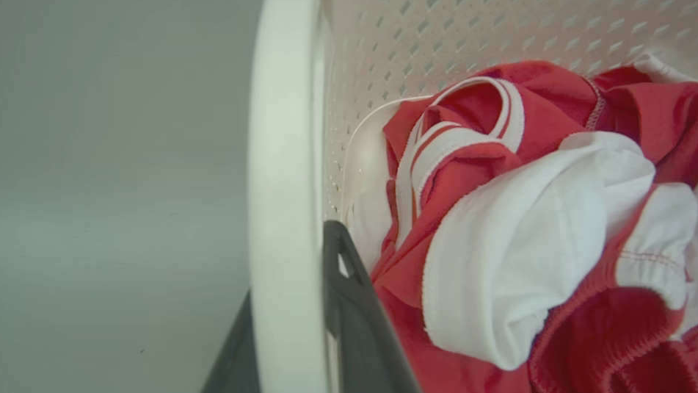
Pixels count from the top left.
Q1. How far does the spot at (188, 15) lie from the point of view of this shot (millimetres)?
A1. About 384 millimetres from the camera.

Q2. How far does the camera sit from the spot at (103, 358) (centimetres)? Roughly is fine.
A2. 25 centimetres, roughly.

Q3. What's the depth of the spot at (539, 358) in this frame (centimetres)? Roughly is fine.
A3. About 14 centimetres.

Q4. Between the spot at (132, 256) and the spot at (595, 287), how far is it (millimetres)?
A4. Just about 309 millimetres.

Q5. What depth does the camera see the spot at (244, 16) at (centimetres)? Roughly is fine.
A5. I'd say 39 centimetres.

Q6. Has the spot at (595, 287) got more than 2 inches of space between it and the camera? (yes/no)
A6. Yes.

